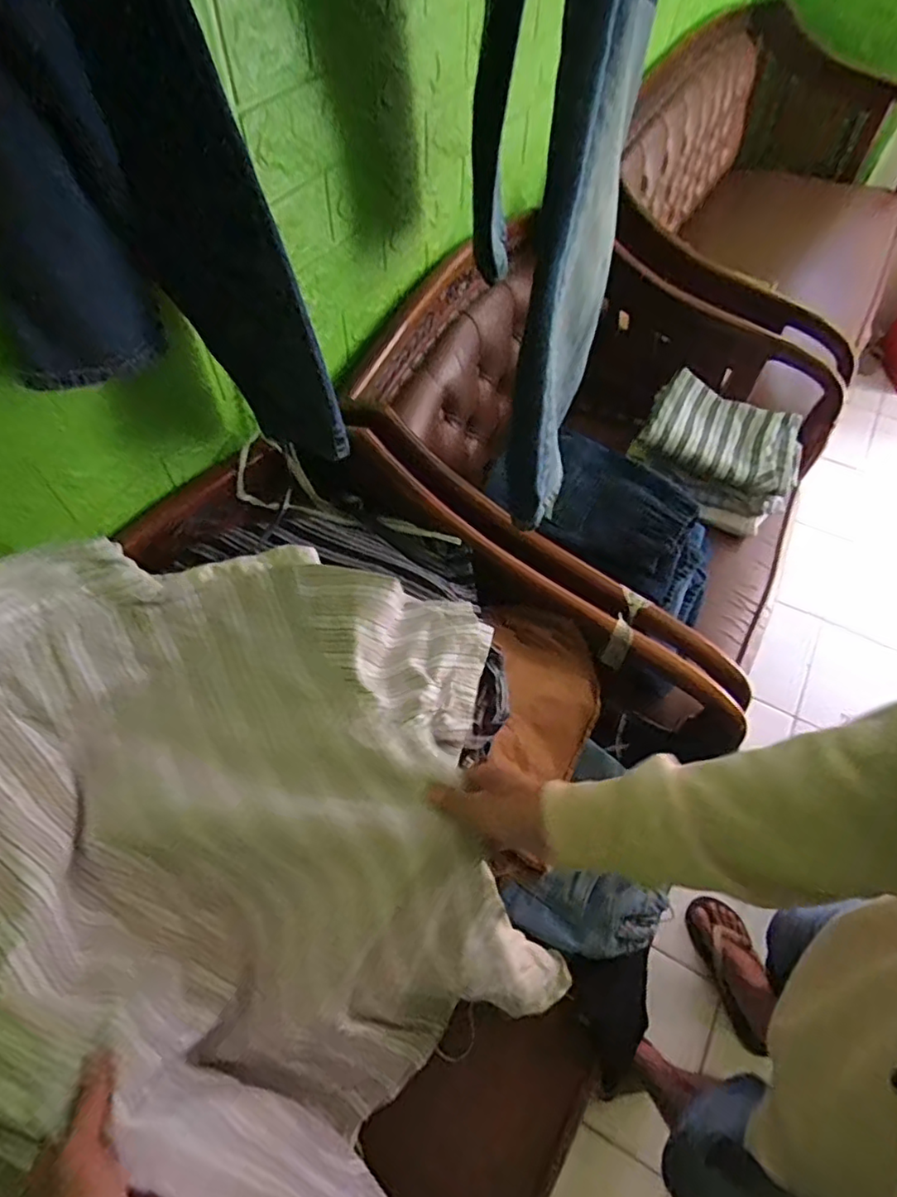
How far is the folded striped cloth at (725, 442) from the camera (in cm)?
106.4
